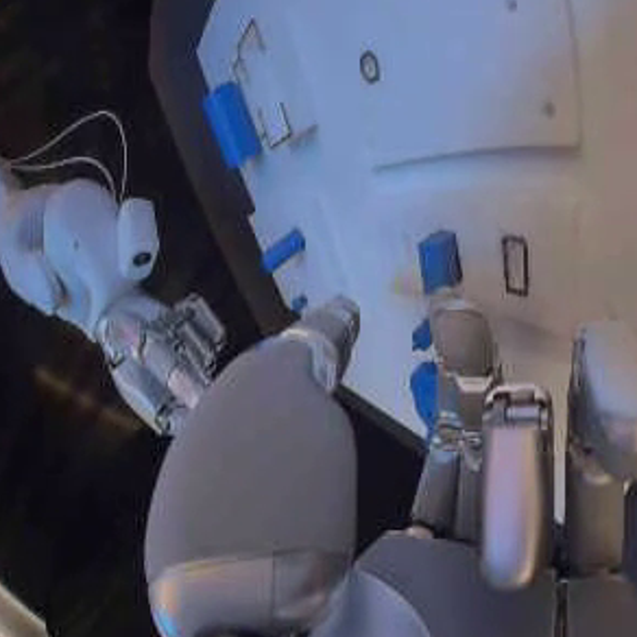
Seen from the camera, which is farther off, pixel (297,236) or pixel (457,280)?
pixel (297,236)
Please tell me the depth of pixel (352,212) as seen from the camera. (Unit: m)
0.193
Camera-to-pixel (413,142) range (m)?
0.123
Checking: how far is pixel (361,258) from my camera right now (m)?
0.210
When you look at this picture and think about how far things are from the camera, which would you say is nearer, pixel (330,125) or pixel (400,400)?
pixel (330,125)
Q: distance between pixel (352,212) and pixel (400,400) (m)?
0.170
